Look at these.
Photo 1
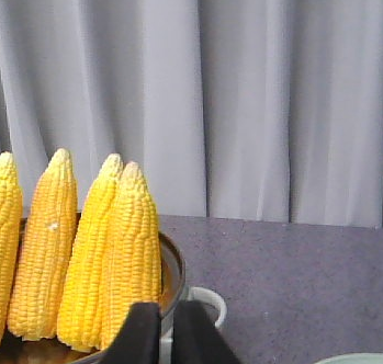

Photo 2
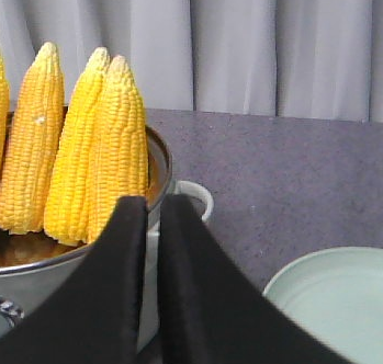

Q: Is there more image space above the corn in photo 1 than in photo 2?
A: yes
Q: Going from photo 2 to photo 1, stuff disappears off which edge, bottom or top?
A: bottom
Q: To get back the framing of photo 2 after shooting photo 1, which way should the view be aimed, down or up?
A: down
